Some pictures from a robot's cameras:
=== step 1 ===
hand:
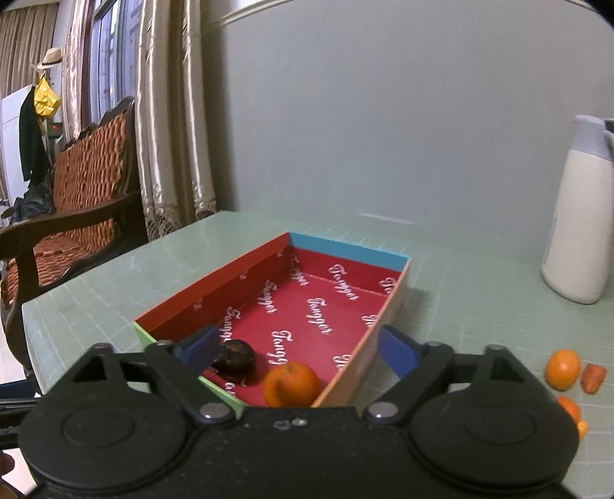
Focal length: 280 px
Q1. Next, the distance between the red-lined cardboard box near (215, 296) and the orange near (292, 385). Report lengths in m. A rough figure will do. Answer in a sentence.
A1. In the real scene, the red-lined cardboard box near (215, 296) and the orange near (292, 385) are separated by 0.14 meters, point to point.

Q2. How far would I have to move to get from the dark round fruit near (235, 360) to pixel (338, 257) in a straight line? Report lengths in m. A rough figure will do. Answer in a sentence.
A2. Pixel (338, 257) lies at a distance from the dark round fruit near (235, 360) of about 0.19 meters.

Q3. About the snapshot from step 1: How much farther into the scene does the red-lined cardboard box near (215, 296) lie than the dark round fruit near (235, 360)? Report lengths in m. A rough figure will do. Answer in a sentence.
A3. From the viewpoint, the red-lined cardboard box near (215, 296) is farther than the dark round fruit near (235, 360) by approximately 0.08 meters.

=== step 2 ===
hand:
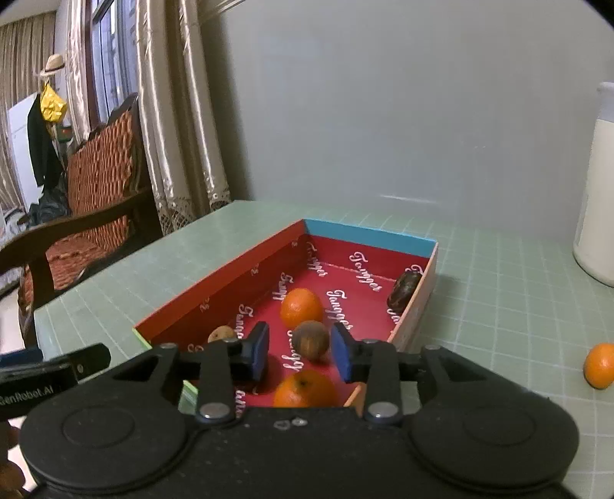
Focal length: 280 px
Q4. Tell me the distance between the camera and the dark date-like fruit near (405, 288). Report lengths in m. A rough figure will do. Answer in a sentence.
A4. Seen from the camera, the dark date-like fruit near (405, 288) lies at a depth of 0.24 meters.

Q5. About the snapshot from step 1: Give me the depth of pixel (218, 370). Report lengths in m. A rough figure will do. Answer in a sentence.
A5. The estimated depth of pixel (218, 370) from the camera is 0.21 meters.

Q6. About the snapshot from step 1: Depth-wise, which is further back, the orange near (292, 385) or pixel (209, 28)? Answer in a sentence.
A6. Of the orange near (292, 385) and pixel (209, 28), the more remote from the camera is pixel (209, 28).

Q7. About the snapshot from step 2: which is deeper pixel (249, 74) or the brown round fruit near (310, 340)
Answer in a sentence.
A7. For pixel (249, 74) versus the brown round fruit near (310, 340), the deeper object is pixel (249, 74).

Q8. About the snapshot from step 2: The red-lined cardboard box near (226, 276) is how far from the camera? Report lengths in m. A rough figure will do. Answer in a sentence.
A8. The red-lined cardboard box near (226, 276) has a depth from the camera of 0.27 meters.

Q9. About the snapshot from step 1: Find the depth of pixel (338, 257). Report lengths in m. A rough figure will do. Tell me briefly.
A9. The image puts pixel (338, 257) at a depth of 0.35 meters.

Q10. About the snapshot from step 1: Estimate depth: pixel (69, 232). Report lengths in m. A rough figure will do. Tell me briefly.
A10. The z-distance from the camera to pixel (69, 232) is 1.17 meters.

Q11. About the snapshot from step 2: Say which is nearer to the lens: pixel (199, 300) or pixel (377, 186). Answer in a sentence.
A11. In the comparison between pixel (199, 300) and pixel (377, 186), the closer to the camera is pixel (199, 300).

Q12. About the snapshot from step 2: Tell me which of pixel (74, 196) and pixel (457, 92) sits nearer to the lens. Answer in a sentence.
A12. For pixel (74, 196) versus pixel (457, 92), closer to the camera is pixel (457, 92).

